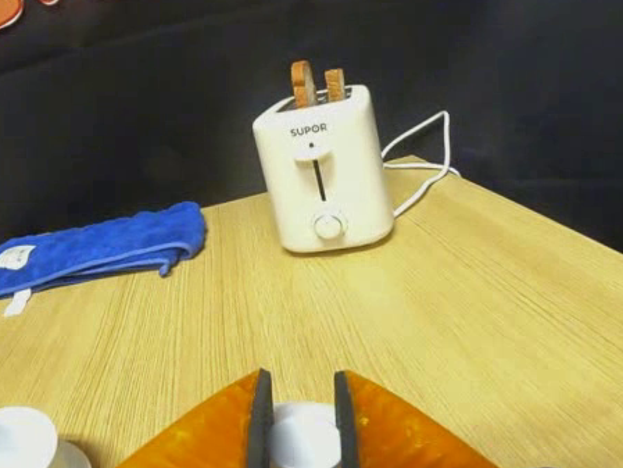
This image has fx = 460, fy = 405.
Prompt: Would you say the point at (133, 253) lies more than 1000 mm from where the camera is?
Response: nope

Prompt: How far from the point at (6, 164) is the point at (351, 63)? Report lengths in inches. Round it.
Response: They're about 23 in apart.

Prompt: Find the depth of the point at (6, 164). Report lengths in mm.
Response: Roughly 593 mm.

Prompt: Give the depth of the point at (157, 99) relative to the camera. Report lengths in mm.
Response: Close to 598 mm.

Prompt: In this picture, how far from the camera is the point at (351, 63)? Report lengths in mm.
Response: Around 615 mm.

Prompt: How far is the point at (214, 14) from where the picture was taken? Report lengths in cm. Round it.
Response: Around 54 cm.

